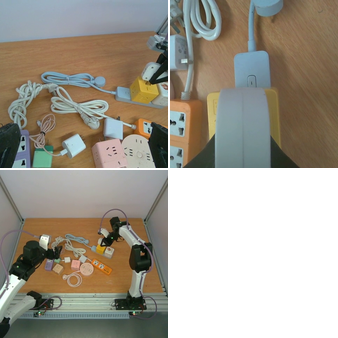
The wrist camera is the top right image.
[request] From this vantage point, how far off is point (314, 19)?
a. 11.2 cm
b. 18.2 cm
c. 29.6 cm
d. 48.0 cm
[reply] b.
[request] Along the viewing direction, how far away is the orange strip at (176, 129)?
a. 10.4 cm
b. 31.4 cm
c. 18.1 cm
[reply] c.
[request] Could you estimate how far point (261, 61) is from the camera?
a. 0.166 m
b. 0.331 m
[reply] a.
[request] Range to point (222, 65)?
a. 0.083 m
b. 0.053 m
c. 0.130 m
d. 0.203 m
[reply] d.
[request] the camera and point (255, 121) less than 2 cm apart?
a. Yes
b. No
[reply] b.
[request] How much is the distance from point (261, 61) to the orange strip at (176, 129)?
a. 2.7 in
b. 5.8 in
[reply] b.
